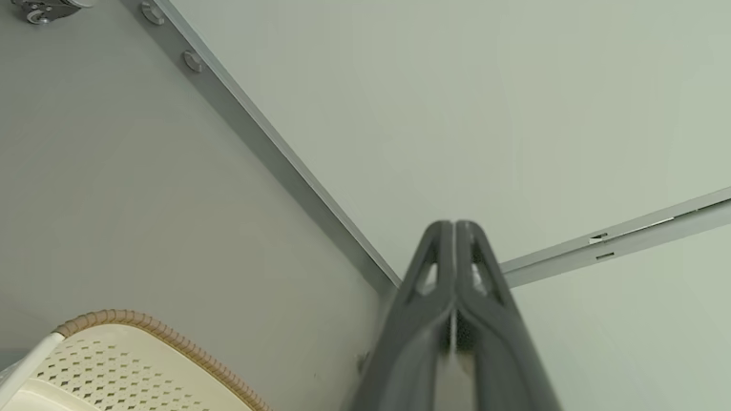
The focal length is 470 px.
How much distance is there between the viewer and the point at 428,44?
0.645m

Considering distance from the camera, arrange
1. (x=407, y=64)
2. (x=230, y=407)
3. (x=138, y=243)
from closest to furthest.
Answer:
(x=230, y=407), (x=138, y=243), (x=407, y=64)

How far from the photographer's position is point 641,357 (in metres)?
0.964

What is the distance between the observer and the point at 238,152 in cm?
80.7

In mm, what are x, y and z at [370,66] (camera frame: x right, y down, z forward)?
(10, -200, 680)

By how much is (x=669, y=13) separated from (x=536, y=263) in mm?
486

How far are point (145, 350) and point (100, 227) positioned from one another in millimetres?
206

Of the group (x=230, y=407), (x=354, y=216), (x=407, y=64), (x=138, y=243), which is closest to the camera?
(x=230, y=407)

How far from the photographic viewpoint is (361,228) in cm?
88.2

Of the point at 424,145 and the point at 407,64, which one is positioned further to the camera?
the point at 424,145

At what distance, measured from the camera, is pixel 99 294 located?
0.539 m

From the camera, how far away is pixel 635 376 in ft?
3.307

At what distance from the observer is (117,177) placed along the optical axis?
0.609 metres

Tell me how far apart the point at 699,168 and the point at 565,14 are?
0.349 metres

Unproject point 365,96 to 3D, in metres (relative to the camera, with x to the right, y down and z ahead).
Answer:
(0.002, -0.163, 0.713)

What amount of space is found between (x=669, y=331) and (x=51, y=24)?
1.166 metres

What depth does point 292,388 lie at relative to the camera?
28.00 inches

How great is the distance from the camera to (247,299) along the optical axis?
705mm

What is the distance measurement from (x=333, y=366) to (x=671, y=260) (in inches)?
25.32

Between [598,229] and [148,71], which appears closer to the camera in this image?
[148,71]

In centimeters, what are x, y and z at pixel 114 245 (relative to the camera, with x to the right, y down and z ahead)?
(-28.1, 4.6, 57.3)

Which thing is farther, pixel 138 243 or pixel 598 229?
pixel 598 229

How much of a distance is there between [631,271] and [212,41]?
814 millimetres
